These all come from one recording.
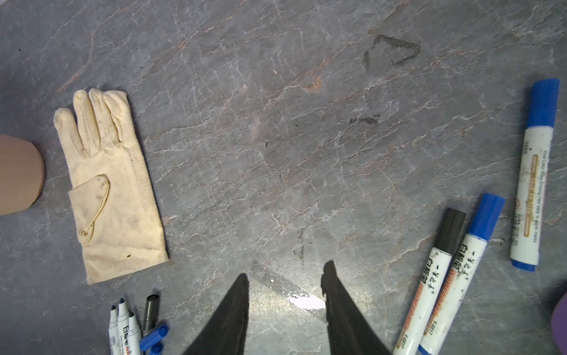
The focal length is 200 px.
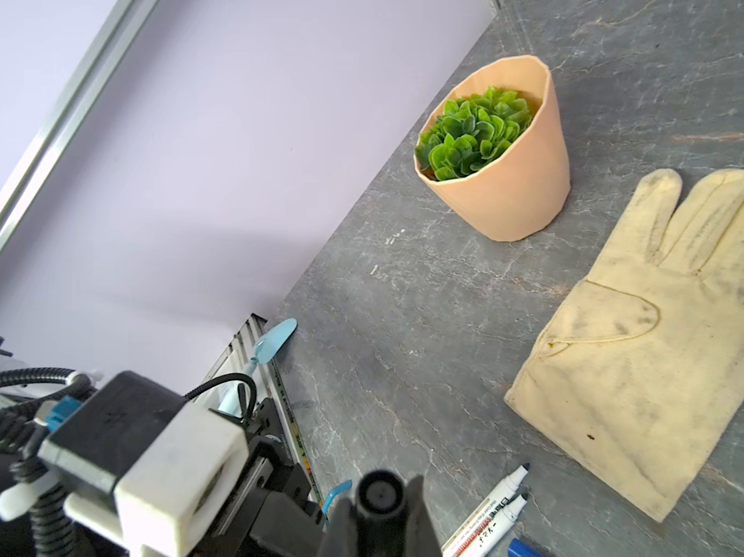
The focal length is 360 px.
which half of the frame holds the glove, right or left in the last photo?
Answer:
right
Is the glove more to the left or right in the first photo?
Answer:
left
